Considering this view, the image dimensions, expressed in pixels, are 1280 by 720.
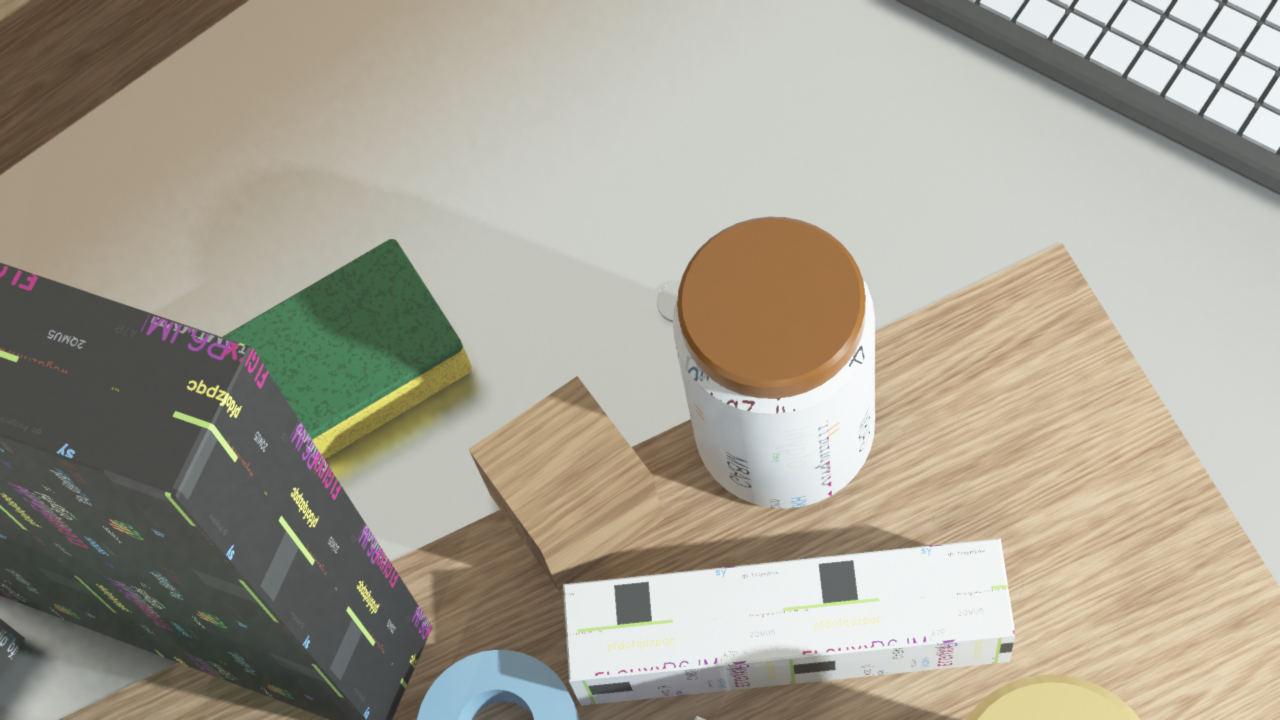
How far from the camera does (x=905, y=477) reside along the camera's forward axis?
3.060 feet

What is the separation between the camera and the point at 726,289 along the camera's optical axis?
2.722 ft

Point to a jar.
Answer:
(777, 360)

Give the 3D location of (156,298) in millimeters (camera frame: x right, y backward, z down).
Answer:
(-221, -1004, -28)

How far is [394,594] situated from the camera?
0.863 m

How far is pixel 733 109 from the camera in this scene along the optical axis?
1.014 meters

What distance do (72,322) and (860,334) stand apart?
0.984 feet

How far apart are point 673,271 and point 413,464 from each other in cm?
14.5

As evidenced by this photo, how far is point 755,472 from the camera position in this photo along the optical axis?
2.925 feet

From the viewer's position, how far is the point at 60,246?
1.020 metres

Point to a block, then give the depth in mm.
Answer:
(568, 482), 889 mm

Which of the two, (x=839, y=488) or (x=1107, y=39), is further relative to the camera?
(x=1107, y=39)

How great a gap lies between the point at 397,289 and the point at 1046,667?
320mm

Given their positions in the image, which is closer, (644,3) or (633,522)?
(633,522)

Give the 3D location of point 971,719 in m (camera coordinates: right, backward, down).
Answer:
(0.118, -0.780, 0.128)

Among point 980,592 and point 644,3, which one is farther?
point 644,3

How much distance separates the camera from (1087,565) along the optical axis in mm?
909

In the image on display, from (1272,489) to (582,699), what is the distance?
0.300 metres

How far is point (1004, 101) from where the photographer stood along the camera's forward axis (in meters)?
1.002
